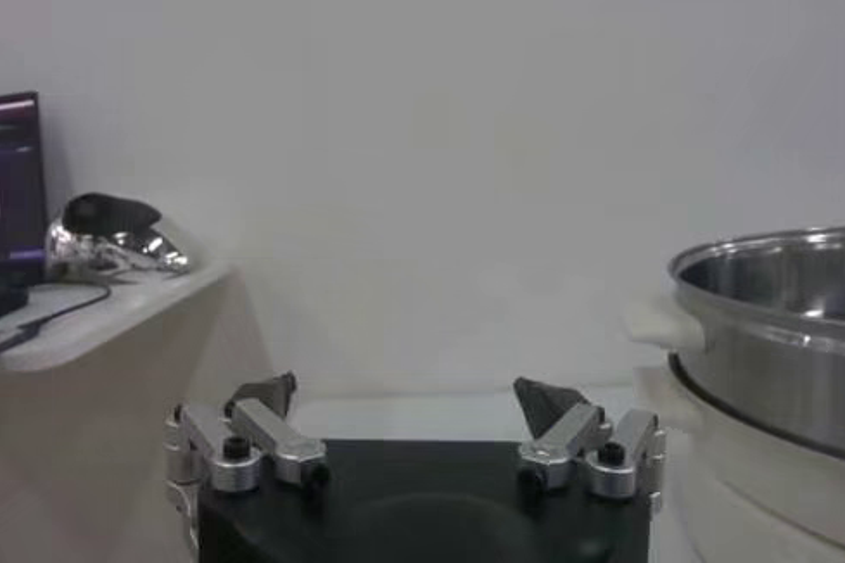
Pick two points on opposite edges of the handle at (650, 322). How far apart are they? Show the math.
Physical size ~ 4.9 cm
Edge pixels: (622, 322), (698, 322)
Apparent size = 698 - 622 = 76 px
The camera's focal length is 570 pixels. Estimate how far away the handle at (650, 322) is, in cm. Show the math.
Depth = focal length * physical size / apparent size = 570 * 4.9 / 76 = 36.8 cm
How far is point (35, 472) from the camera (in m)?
0.895
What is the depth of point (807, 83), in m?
0.630
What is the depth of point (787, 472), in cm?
31.6
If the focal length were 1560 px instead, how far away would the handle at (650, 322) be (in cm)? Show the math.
Depth = focal length * physical size / apparent size = 1560 * 4.9 / 76 = 100.6 cm
